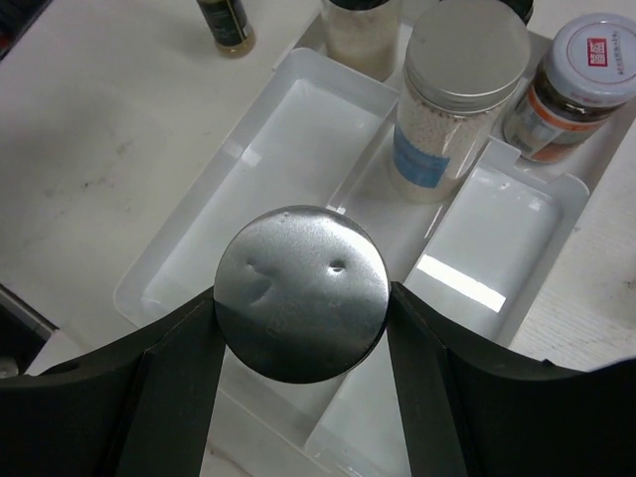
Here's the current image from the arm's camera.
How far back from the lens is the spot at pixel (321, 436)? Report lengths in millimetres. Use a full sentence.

The spot at pixel (321, 436) is at a depth of 285 millimetres.

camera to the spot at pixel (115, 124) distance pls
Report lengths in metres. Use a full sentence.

The estimated depth of the spot at pixel (115, 124) from the camera is 0.379 metres.

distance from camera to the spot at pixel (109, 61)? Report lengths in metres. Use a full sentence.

The estimated depth of the spot at pixel (109, 61) from the camera is 0.400 metres.

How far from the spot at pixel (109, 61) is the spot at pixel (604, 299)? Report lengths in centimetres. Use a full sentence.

The distance separating the spot at pixel (604, 299) and the spot at pixel (109, 61) is roughly 50.2 centimetres.

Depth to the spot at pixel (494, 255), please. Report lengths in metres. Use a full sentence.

The range from the camera to the spot at pixel (494, 255) is 0.306 metres.

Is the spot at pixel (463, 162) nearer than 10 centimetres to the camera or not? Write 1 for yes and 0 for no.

0

